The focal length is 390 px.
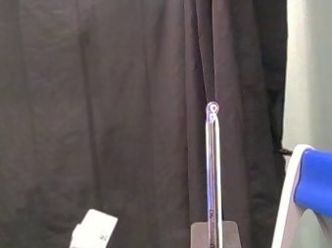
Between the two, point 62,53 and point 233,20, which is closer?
point 233,20

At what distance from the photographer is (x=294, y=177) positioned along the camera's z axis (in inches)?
19.34

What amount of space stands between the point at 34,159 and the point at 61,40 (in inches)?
14.75

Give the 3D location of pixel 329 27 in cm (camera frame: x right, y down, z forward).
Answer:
(46.5, -27.4, 105.0)

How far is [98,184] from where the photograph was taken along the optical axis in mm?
1205

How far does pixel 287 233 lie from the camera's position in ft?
1.615

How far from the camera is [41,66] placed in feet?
3.934

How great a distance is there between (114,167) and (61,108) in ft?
0.794

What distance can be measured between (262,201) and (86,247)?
2.186 ft

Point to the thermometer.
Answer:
(213, 187)

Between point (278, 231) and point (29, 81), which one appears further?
point (29, 81)

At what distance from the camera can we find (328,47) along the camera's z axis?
1066mm

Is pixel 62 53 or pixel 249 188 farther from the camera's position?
pixel 62 53

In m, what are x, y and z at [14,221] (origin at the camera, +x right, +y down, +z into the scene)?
(-0.459, 0.294, 1.222)

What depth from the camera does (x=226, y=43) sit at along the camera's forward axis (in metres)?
0.872

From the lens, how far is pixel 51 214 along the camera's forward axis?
121.6 cm

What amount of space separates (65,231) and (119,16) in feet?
2.232

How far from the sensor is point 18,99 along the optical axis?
120.8cm
